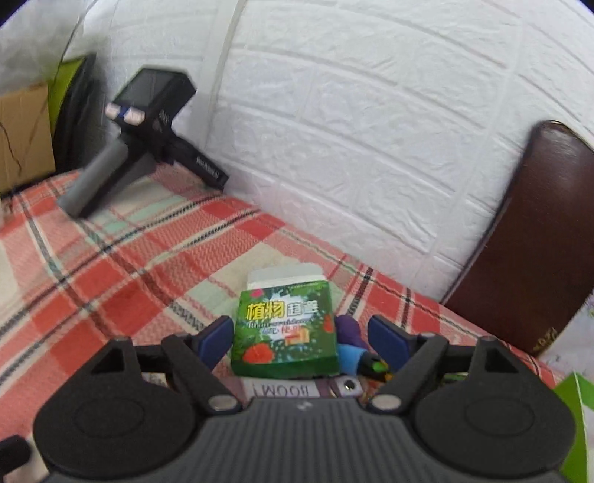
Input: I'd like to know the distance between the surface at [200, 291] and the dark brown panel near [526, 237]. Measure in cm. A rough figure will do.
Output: 31
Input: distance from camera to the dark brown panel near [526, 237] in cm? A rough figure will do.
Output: 22
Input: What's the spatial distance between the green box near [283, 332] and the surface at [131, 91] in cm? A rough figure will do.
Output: 28
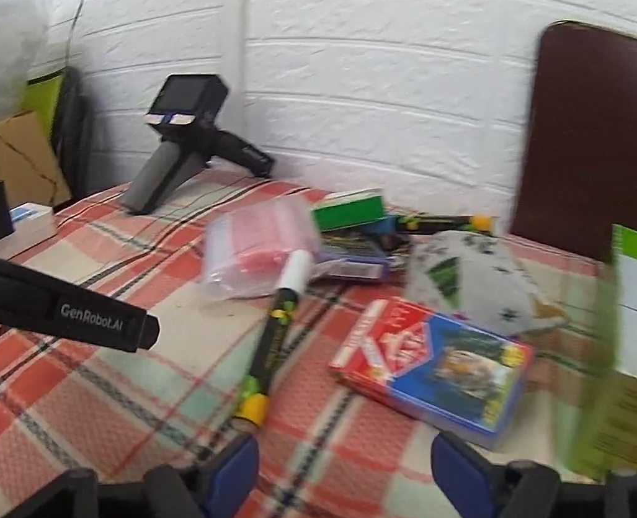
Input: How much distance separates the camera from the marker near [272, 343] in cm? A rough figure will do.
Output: 25
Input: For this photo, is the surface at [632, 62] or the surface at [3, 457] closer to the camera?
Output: surface at [3, 457]
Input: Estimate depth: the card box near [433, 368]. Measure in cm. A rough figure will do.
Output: 22
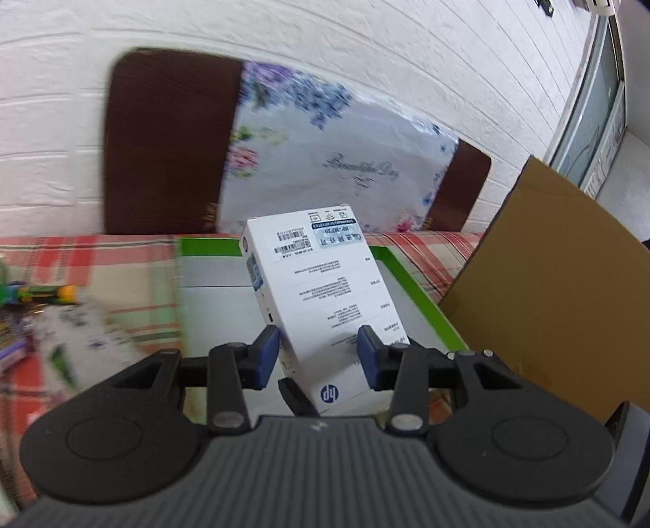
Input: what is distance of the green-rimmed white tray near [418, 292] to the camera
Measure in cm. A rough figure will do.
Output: 36
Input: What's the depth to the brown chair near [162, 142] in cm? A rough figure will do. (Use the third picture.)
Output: 31
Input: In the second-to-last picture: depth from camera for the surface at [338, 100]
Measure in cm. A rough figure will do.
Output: 54
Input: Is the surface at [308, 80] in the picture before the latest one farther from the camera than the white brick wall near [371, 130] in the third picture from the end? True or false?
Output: true
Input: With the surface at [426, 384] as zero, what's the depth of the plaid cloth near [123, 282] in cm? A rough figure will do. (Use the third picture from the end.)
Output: 10
